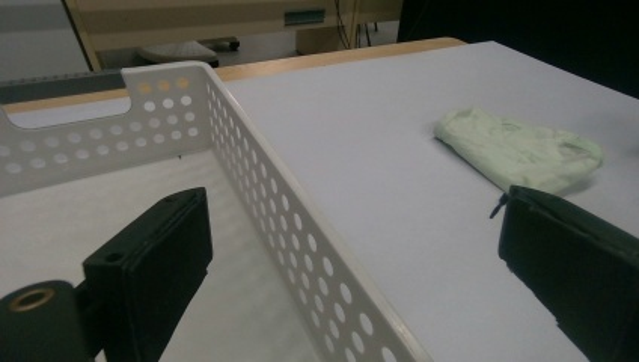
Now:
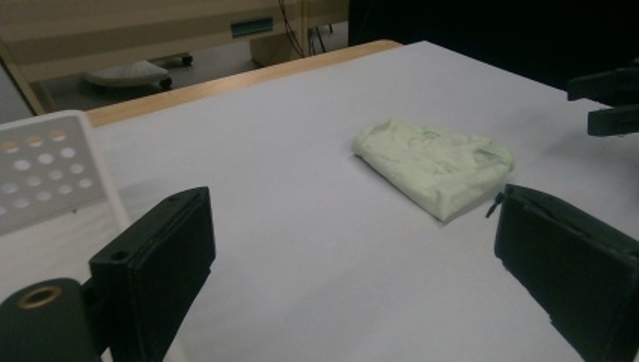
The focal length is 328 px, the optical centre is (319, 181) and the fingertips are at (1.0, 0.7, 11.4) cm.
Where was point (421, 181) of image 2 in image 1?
[506, 167]
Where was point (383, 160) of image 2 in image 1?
[468, 144]
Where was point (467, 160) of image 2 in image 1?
[553, 152]
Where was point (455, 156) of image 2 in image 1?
[540, 147]
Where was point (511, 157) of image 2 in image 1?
[601, 153]
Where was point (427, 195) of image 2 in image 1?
[513, 180]
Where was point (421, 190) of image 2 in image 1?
[506, 175]
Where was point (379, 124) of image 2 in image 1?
[461, 110]
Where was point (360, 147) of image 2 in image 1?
[444, 129]
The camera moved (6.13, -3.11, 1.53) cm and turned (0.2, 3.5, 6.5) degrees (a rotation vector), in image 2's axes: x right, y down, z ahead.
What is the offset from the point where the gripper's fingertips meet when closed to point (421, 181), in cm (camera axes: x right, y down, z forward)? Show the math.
Match in image 1: (506, 167)
Lens distortion: small
With the camera's turn undone = (506, 167) rotated by (-0.2, -3.5, -6.5) degrees = (478, 149)
Parallax in x = 478 − 421 = 57 px
Pixels from centre = 478 − 319 = 159 px
Depth = (focal length × move right − pixels from centre × move ahead) ÷ parallax = (328 × 6.13 − 159 × 1.53) ÷ 57 = (2010.64 − 243.27) ÷ 57 = 1767.37 ÷ 57 = 31.0 cm
Right of the camera = (x − centre x) × depth ÷ focal length = (421 − 319) × 31.0 ÷ 328 = 9.6 cm
Down from the camera = (y − centre y) × depth ÷ focal length = (181 − 181) × 31.0 ÷ 328 = 0.0 cm
From the fingertips = (right, down, depth) − fingertips = (9.6, 0.0, 31.0) − (1.0, 0.7, 11.4) = (8.6, -0.7, 19.6) cm
Would the fingertips close on that exact spot? no
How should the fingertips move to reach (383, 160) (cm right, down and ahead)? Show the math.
Match in image 1: (468, 144)
Lens distortion: small
With the camera's turn undone = (468, 144) rotated by (-0.2, -3.5, -6.5) degrees = (440, 131)
Parallax in x = 440 − 383 = 57 px
Pixels from centre = 440 − 319 = 121 px
Depth = (focal length × move right − pixels from centre × move ahead) ÷ parallax = (328 × 6.13 − 121 × 1.53) ÷ 57 = (2010.64 − 185.13) ÷ 57 = 1825.51 ÷ 57 = 32.0 cm
Right of the camera = (x − centre x) × depth ÷ focal length = (383 − 319) × 32.0 ÷ 328 = 6.2 cm
Down from the camera = (y − centre y) × depth ÷ focal length = (160 − 181) × 32.0 ÷ 328 = -2.0 cm
From the fingertips = (right, down, depth) − fingertips = (6.2, -2.0, 32.0) − (1.0, 0.7, 11.4) = (5.2, -2.7, 20.6) cm
Would the fingertips close on that exact spot? no
